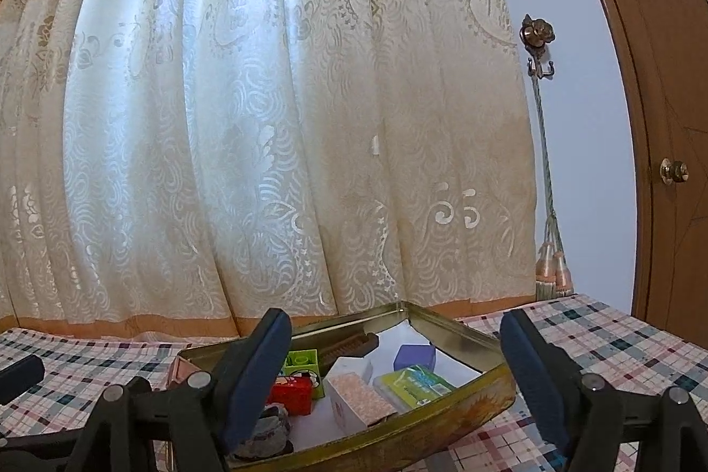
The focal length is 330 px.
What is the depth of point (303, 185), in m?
0.399
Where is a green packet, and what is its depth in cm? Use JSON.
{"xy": [412, 386], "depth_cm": 25.5}
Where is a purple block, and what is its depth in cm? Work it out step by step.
Position in the image: (412, 355)
Edges: (395, 357), (435, 357)
Apparent span = 435 - 395 = 40 px
Real span ≈ 4.1 cm
Distance from the camera = focal length × real span / apparent span = 330 × 4.1 / 40 = 33.8 cm
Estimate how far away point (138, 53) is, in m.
0.340
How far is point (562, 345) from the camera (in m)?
0.342
